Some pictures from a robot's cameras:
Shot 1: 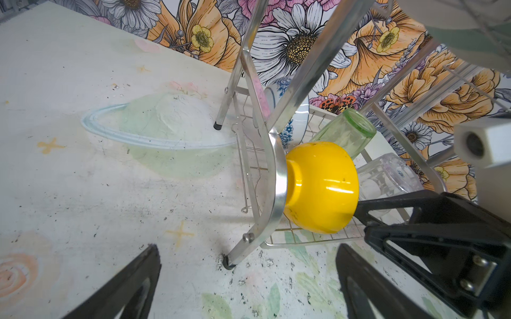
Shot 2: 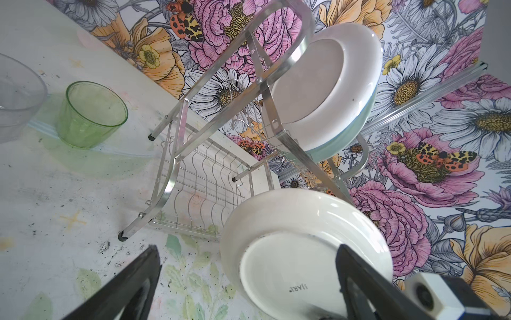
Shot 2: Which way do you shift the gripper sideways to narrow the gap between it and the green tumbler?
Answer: Left.
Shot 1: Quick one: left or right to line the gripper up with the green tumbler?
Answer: Right.
